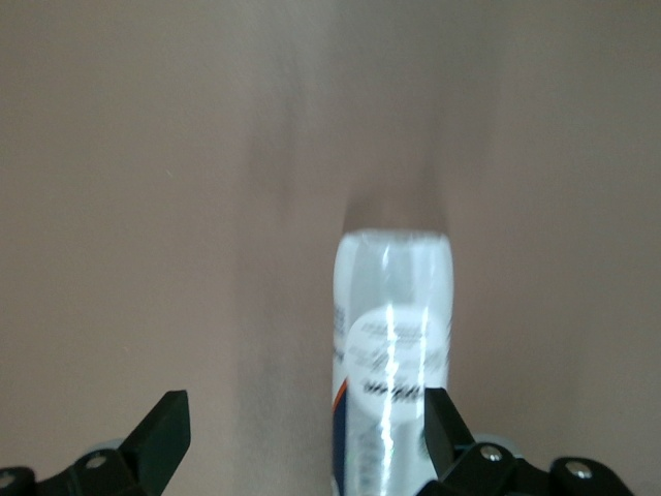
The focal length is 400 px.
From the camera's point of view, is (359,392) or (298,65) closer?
(359,392)

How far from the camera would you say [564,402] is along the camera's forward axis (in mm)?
308

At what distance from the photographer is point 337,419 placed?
0.829 feet

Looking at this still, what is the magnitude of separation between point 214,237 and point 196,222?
16 mm

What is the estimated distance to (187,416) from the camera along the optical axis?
14.8 cm

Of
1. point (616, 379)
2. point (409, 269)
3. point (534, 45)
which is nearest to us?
point (409, 269)

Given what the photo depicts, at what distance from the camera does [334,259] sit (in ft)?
0.96

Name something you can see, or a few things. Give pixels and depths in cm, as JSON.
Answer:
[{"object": "can", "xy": [392, 341], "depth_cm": 22.9}]

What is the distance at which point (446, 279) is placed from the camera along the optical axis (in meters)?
0.24

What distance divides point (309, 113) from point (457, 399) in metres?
0.24

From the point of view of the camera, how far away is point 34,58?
0.27 metres

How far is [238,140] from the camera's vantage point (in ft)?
0.92

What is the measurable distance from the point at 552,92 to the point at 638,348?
20.4cm

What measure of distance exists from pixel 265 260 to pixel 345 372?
0.329 feet

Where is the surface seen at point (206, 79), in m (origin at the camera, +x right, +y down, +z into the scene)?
(-0.087, -0.117, 0.273)

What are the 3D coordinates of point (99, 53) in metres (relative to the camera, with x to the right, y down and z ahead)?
(-0.159, -0.134, 0.270)

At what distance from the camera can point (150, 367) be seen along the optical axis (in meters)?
0.30

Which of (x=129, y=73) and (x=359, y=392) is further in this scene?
(x=129, y=73)
